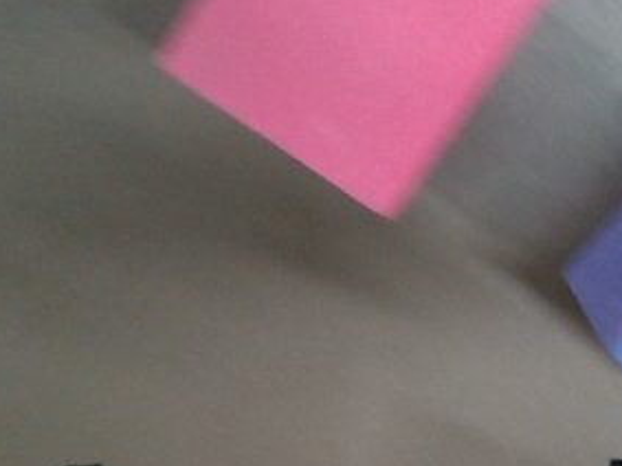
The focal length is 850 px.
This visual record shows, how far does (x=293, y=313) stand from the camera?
256 mm

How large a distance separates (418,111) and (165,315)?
117 millimetres

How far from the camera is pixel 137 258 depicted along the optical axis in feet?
0.844

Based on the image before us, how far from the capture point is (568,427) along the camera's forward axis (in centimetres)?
25.6

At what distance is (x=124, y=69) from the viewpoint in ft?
0.795

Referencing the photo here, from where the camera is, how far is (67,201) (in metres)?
0.255

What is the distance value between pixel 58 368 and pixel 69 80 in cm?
8.7

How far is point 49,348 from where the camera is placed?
0.269 m

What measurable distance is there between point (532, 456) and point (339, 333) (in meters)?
0.071

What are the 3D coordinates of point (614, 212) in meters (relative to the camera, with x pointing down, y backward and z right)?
(-0.006, -0.235, 0.087)

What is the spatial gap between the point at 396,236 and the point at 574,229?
0.051 meters

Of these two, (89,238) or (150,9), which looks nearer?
(150,9)

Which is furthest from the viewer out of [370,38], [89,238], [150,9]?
[89,238]

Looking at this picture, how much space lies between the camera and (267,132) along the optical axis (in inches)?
7.24

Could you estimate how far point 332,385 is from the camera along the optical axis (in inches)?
10.29

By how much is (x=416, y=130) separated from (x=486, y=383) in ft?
0.349

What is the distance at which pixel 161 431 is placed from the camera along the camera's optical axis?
27.2cm

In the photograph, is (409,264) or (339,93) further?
(409,264)

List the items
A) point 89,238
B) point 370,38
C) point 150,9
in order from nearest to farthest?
point 370,38
point 150,9
point 89,238

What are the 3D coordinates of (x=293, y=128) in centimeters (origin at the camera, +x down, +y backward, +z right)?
(-2.2, -18.3, -0.3)

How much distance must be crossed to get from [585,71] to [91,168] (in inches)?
5.61

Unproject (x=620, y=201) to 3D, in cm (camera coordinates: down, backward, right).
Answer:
(-0.9, -23.4, 8.8)

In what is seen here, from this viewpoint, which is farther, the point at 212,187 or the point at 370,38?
the point at 212,187
